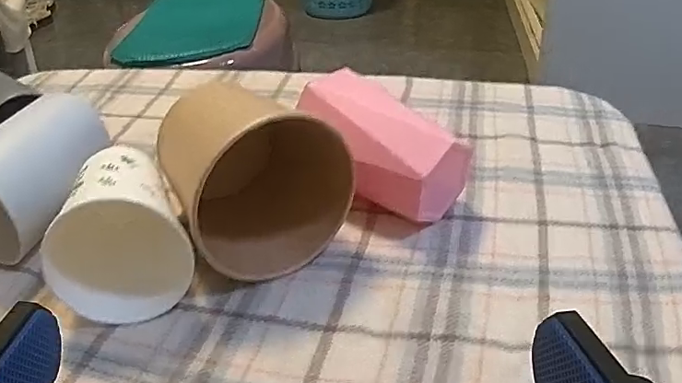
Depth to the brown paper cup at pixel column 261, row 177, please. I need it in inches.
Around 13.6 in.
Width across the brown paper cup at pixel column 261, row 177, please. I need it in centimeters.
Around 8.4 cm.
